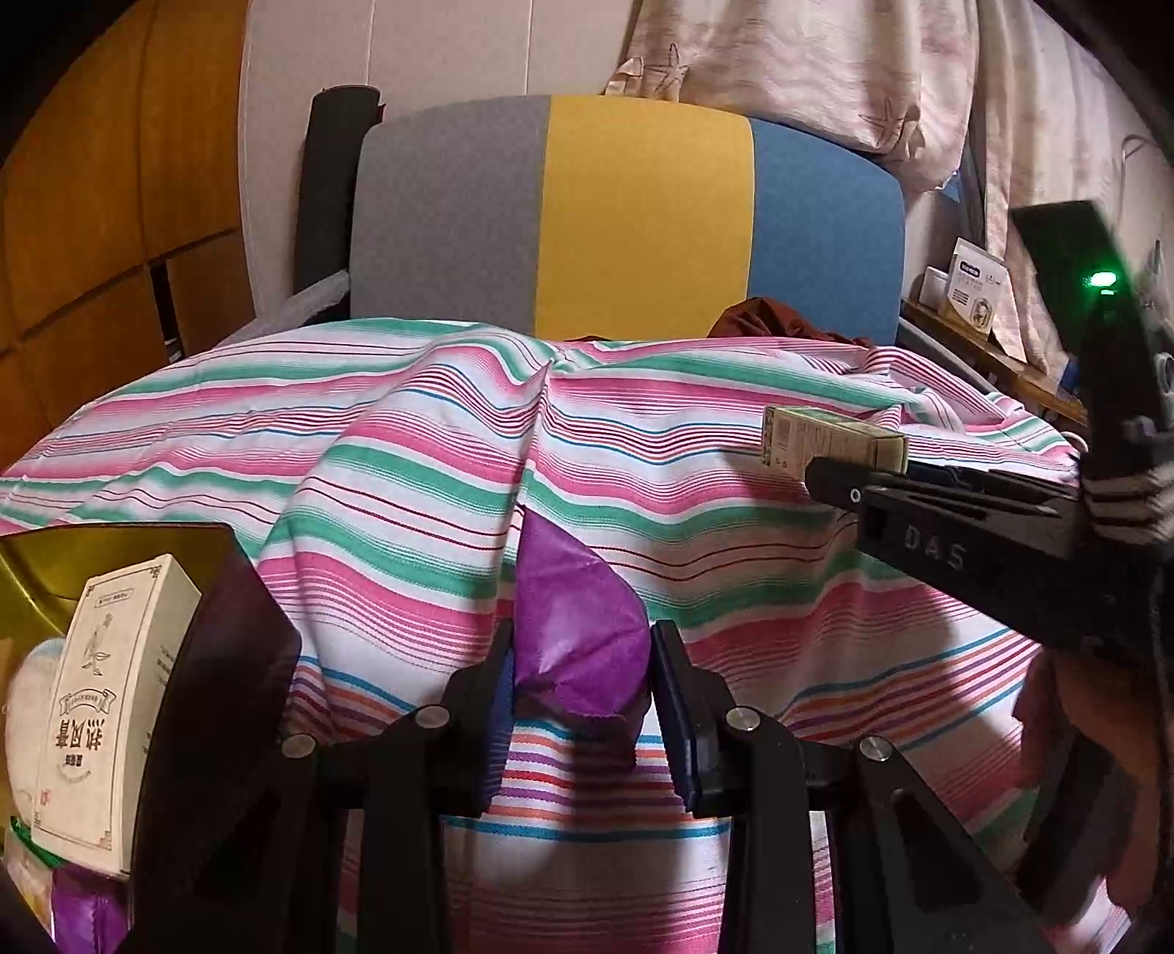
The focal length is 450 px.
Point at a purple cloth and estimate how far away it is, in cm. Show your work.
Pixel: (573, 624)
Endpoints: (512, 638), (650, 640)
Size in pixels = √((650 − 512)² + (640 − 638)²) = 138 px
Physical size ≈ 3.2 cm
Distance from the camera = focal length × physical size ÷ size in pixels = 450 × 3.2 ÷ 138 = 10.4 cm
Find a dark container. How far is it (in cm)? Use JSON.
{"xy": [221, 661], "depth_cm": 8.7}
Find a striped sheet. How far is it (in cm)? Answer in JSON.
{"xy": [412, 485], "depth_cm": 17.9}
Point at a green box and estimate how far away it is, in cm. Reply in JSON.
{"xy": [830, 437], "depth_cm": 16.7}
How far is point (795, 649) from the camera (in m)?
0.14
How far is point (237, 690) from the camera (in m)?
0.09
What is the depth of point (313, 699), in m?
0.11
